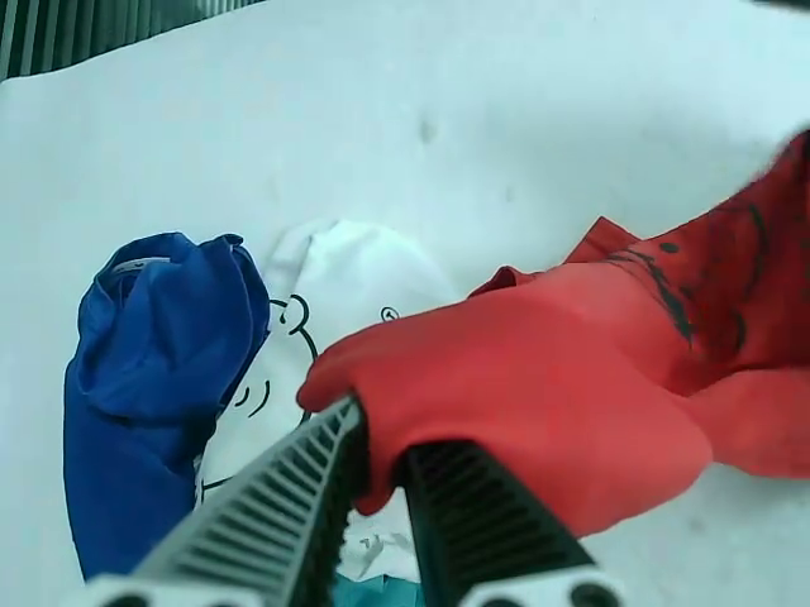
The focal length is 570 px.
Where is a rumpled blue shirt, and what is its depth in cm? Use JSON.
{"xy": [153, 381], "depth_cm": 33.0}
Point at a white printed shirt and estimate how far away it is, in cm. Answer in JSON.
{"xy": [343, 280], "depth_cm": 32.0}
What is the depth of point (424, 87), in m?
0.389
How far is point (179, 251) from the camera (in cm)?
37.9
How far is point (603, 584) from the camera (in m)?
0.075
